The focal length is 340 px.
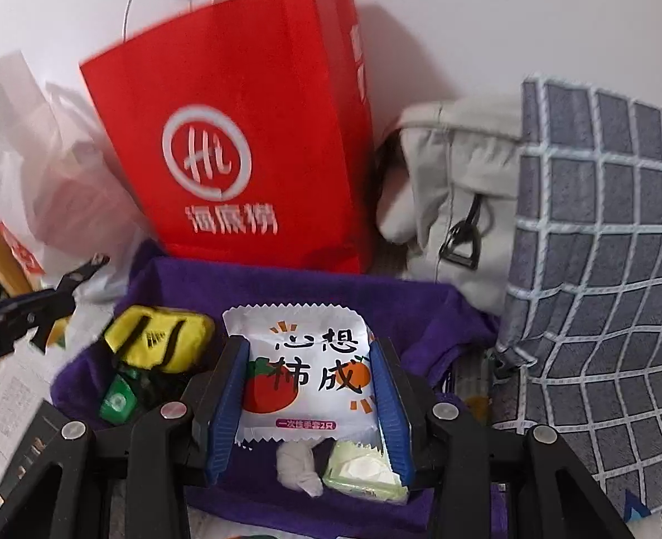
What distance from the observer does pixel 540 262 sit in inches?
7.02

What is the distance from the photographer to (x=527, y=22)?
0.221 meters

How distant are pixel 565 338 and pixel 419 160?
0.562 ft

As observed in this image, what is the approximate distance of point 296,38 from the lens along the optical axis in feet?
0.597

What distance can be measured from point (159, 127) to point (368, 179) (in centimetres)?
19.0

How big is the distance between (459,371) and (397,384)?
200mm

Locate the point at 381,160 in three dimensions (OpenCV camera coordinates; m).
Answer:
(0.049, -0.105, 0.319)

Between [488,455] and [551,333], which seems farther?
[551,333]

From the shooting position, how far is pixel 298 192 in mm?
264

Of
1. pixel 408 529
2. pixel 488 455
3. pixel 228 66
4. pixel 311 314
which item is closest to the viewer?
pixel 488 455

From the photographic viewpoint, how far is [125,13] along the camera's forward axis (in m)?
0.264

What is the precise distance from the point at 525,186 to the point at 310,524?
0.772 ft

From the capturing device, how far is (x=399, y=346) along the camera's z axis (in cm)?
27.9

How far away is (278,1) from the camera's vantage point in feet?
0.543

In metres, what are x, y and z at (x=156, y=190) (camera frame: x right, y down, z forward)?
(-0.168, -0.076, 0.297)

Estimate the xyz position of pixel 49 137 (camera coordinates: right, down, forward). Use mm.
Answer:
(-292, -137, 249)

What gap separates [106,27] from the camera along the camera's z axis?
0.281 metres

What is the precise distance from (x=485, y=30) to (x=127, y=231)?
0.438 m

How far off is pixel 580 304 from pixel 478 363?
105mm

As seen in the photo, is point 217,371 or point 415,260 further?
point 415,260

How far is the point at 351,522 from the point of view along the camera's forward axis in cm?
16.8

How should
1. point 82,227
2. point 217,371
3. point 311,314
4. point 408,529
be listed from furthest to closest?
1. point 82,227
2. point 408,529
3. point 311,314
4. point 217,371

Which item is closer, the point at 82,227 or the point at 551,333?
the point at 551,333
